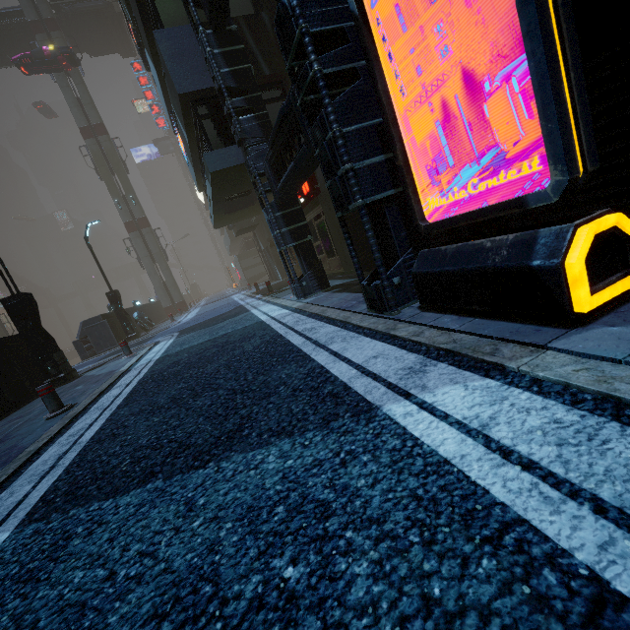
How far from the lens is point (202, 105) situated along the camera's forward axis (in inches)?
343

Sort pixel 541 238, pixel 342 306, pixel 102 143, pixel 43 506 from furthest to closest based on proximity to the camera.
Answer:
1. pixel 102 143
2. pixel 342 306
3. pixel 43 506
4. pixel 541 238

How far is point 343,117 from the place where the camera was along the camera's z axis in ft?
12.1

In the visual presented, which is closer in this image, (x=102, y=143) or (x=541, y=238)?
(x=541, y=238)

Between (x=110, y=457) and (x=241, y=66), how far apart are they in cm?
853

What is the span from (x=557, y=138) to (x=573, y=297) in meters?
1.02

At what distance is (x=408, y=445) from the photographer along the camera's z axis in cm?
173

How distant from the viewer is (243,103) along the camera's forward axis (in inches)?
298

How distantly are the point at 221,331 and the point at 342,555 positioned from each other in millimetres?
7862

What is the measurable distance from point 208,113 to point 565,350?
994cm

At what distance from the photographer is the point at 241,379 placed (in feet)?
12.8

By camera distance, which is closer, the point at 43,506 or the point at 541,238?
the point at 541,238

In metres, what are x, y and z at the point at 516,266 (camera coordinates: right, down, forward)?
(1.50, -0.36, 2.35)

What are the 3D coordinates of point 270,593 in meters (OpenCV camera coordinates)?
(-0.17, 1.08, 1.22)

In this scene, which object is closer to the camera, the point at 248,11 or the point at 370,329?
the point at 370,329

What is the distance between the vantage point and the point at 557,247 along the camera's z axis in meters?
2.10

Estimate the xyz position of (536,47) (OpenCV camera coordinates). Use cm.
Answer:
(133, -160, 189)

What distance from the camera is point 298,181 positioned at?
6.39m

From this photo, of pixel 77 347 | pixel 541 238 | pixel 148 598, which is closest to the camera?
pixel 148 598

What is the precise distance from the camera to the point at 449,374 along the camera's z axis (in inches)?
91.0

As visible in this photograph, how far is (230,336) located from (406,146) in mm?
5416

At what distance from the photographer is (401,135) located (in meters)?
3.33

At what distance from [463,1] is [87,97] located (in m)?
37.8
